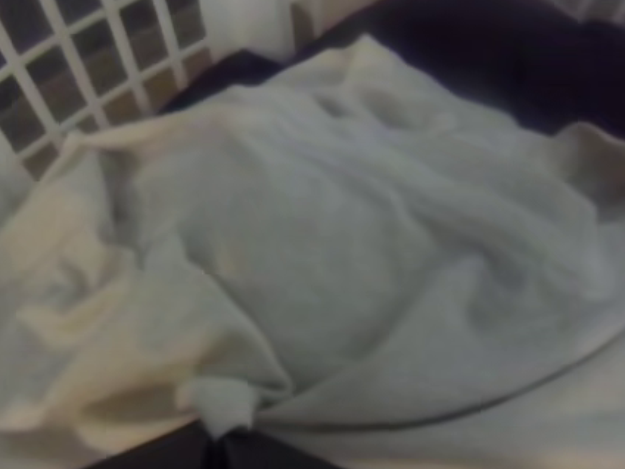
Query: How far from the camera would you say the surface at column 126, row 86 is?
Result: About 8.2 inches.
Query: Are the camera and the surface at column 71, row 252 separated by more than 3 inches? Write 1 for yes and 0 for no.
Result: 1
Query: In this photo, does the surface at column 339, row 70 lie less than 14 inches from the point the shot was taken from? Write 1 for yes and 0 for no.
Result: 1
Query: I want to know how far the surface at column 258, row 120 is from the surface at column 339, row 70.
Result: Roughly 2.8 inches.
Query: hey which is further back, the surface at column 289, row 77 or the surface at column 258, row 120
Result: Looks like the surface at column 289, row 77.
Query: Tell me how far into the scene the surface at column 347, row 131 sits, measured from the camera.
Result: I'd estimate 6.7 inches.
Query: depth from camera for the surface at column 87, row 142
Result: The surface at column 87, row 142 sits about 6.7 inches away.
